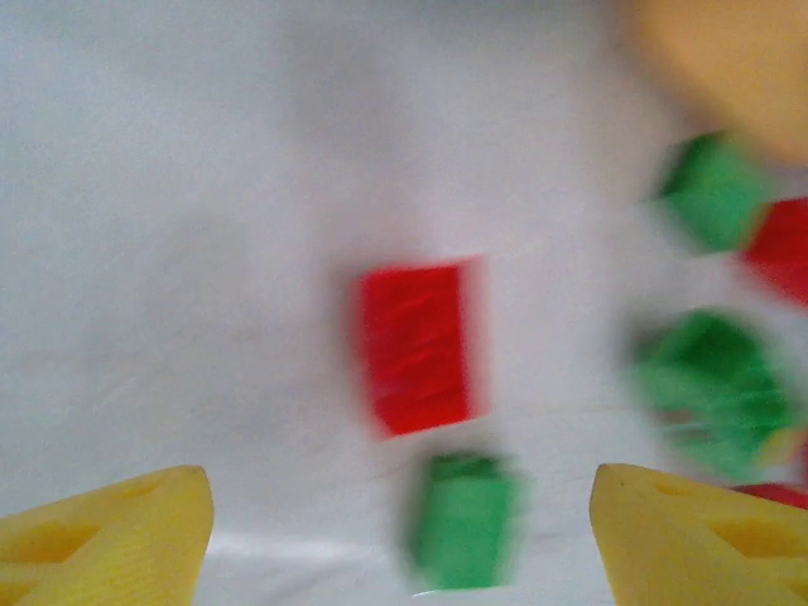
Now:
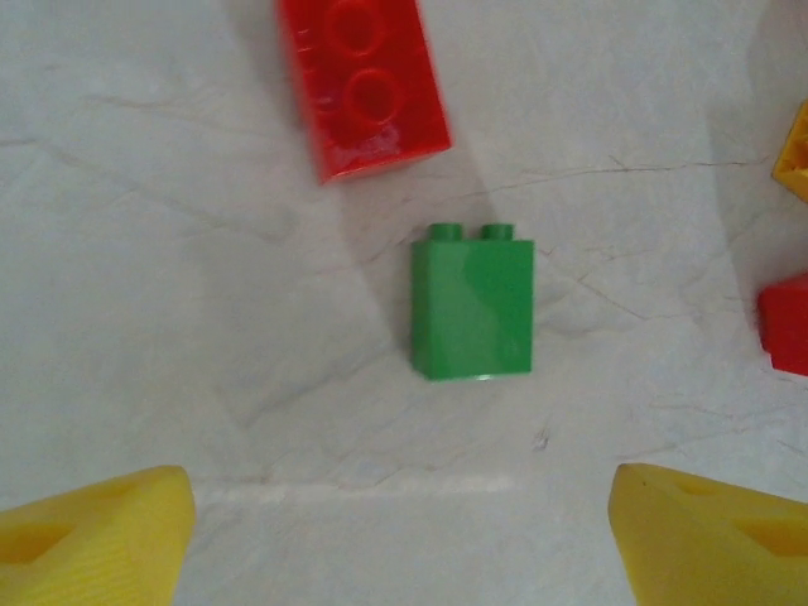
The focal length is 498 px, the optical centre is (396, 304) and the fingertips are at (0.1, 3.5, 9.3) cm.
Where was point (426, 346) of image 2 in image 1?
[427, 550]
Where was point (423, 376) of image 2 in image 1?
[421, 573]
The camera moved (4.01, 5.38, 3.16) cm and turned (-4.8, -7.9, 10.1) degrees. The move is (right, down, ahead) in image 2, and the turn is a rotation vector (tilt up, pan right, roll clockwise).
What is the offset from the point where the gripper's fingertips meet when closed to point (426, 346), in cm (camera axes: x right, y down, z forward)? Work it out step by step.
In image 1: (427, 550)
Lens distortion: small
Corrected for the turn = (427, 550) rotated by (4.8, 7.9, -10.1) degrees = (533, 490)
Disparity in y = 490 - 346 = 144 px
Pixels from centre = 490 - 304 = 186 px
Depth = (focal length × move down - pixels from centre × move ahead) / disparity = (498 × 5.38 - 186 × 3.16) / 144 = (2679.24 - 587.76) / 144 = 2091.48 / 144 = 14.5 cm
Right of the camera = (x - centre x) × depth / focal length = (426 - 396) × 14.5 / 498 = 0.9 cm
Down from the camera = (y - centre y) × depth / focal length = (346 - 304) × 14.5 / 498 = 1.2 cm
From the fingertips = (right, down, depth) - fingertips = (0.9, 1.2, 14.5) - (0.1, 3.5, 9.3) = (0.8, -2.3, 5.2) cm
Between the fingers? no
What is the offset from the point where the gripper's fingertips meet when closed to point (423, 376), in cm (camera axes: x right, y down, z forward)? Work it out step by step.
In image 1: (421, 573)
Lens distortion: small
Corrected for the turn = (421, 573) rotated by (4.8, 7.9, -10.1) degrees = (531, 513)
Disparity in y = 513 - 376 = 137 px
Pixels from centre = 513 - 304 = 209 px
Depth = (focal length × move down - pixels from centre × move ahead) / disparity = (498 × 5.38 - 209 × 3.16) / 137 = (2679.24 - 660.44) / 137 = 2018.8 / 137 = 14.7 cm
Right of the camera = (x - centre x) × depth / focal length = (423 - 396) × 14.7 / 498 = 0.8 cm
Down from the camera = (y - centre y) × depth / focal length = (376 - 304) × 14.7 / 498 = 2.1 cm
From the fingertips = (right, down, depth) - fingertips = (0.8, 2.1, 14.7) - (0.1, 3.5, 9.3) = (0.7, -1.4, 5.4) cm
Between the fingers? no
